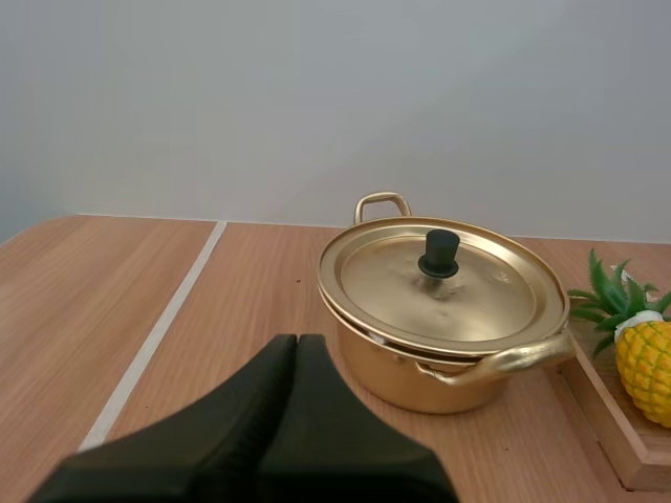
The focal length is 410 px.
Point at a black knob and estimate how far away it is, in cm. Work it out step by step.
Location: (439, 253)
Edge pixels: (438, 278), (440, 230)
Apparent span = √((440 − 438)² + (278 − 230)²) = 48 px
True span ≈ 3.3 cm
Depth = focal length × true span / apparent span = 410 × 3.3 / 48 = 28.2 cm
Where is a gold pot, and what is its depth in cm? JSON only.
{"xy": [440, 315], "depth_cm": 24.7}
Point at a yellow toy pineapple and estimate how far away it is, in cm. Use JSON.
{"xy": [647, 362], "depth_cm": 24.9}
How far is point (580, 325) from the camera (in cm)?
34.4
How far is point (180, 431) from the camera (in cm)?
6.4
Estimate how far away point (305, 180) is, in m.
0.470
